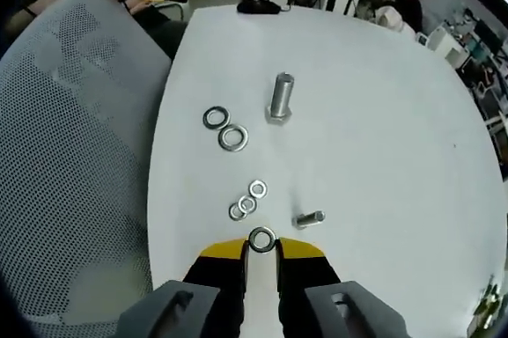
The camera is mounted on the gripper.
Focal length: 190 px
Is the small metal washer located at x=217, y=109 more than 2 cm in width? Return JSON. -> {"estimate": true}
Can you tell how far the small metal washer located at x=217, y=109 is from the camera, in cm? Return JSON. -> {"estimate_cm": 23.9}
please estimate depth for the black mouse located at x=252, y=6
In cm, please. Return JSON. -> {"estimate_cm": 35.3}
